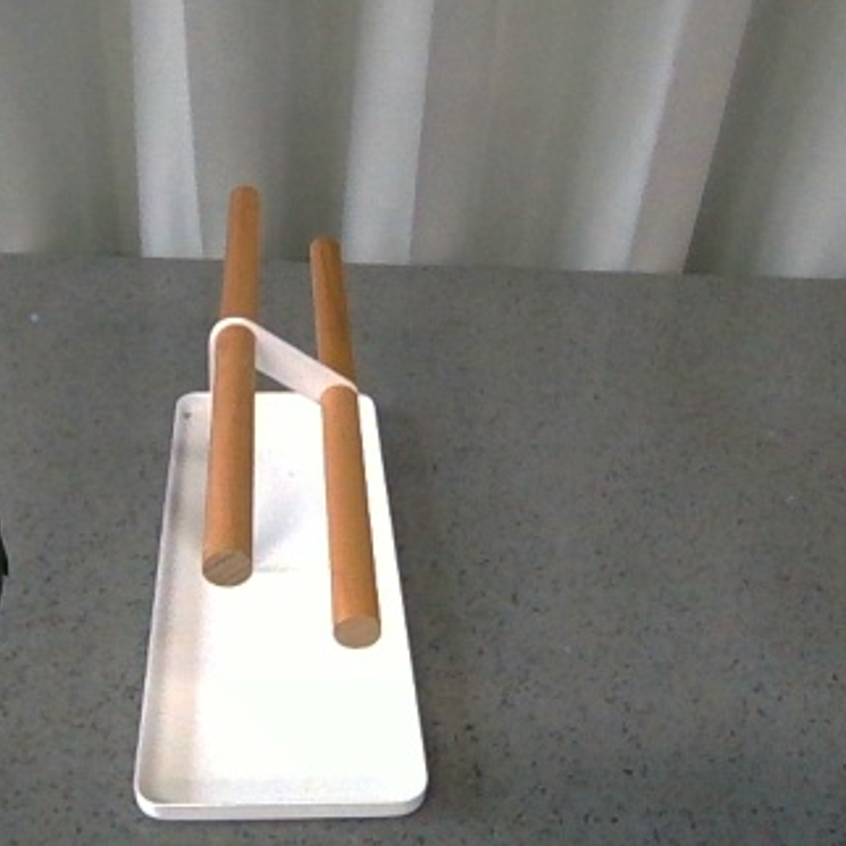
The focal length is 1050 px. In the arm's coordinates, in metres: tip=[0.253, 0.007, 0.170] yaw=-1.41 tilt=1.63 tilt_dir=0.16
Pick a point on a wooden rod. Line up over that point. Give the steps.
Wooden rod: pixel (340, 408)
Going straight down, the gripper lands: below the image
Offset right in the image ≈ 0.004 m
Offset up in the image ≈ 0.267 m
Image right, in the arm's axes = (cos(yaw), sin(yaw)) = (cos(-1.41), sin(-1.41)) = (0.160, -0.987)
Image up, in the arm's axes = (-sin(yaw), cos(yaw)) = (0.987, 0.160)
Move = offset right * image right + offset up * image up = 0.004 * (0.160, -0.987) + 0.267 * (0.987, 0.160) = (0.264, 0.039) m
New position = tip + move = (0.253, 0.007) + (0.264, 0.039) = (0.517, 0.046) m
Length of the move = sqrt(0.264^2 + 0.039^2) = 0.267 m
Lined up before moving (within 0.02 m)? 0.267 >= 0.02, so no
